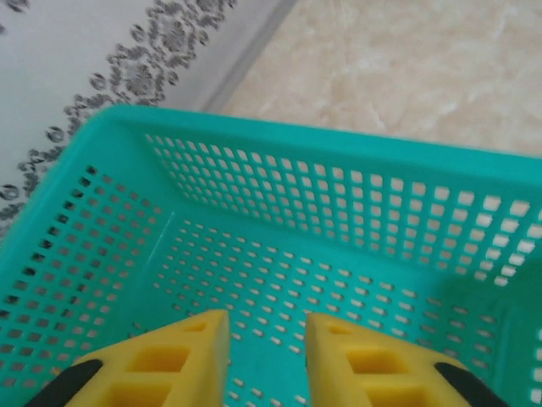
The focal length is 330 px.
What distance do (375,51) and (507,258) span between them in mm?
239

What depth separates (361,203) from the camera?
0.197m

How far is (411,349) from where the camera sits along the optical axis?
0.229 ft

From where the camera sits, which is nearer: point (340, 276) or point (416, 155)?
point (416, 155)

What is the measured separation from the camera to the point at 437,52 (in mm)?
303

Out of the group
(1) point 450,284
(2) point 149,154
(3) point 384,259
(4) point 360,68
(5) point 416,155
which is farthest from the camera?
(4) point 360,68

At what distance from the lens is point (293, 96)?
34.0 cm

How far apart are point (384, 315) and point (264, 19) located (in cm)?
37.7

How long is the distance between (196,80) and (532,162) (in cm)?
33.0

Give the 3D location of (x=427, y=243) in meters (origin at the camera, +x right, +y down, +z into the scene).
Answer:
(0.096, 0.022, 0.197)

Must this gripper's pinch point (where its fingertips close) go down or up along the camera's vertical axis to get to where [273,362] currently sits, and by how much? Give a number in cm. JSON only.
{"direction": "down", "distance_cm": 7.5}

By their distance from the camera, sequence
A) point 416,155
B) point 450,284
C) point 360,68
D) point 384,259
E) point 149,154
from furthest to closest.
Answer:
point 360,68 > point 149,154 > point 384,259 > point 450,284 > point 416,155

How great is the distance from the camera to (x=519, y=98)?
25.9cm

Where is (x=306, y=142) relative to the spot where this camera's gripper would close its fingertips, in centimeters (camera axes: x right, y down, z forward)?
(2.1, -6.8, 8.5)

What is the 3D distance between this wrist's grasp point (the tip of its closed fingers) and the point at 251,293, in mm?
169

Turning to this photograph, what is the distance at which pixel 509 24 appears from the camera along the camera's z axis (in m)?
0.291

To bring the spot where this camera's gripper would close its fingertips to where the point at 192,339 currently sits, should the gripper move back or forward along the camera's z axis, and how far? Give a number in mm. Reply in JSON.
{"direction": "back", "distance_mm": 20}

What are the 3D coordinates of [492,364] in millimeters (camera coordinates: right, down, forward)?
(133, 92, 193)

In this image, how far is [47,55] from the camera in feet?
0.836

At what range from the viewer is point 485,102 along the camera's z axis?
0.267m

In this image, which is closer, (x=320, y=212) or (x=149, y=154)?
(x=320, y=212)

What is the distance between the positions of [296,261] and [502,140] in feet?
0.594

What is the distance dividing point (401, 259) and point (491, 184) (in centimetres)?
9.2

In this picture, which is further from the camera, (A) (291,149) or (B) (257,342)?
(B) (257,342)

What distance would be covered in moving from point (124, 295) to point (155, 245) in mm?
50

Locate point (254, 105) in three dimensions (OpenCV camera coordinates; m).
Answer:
(-0.011, -0.106, 0.352)

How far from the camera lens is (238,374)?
237 mm
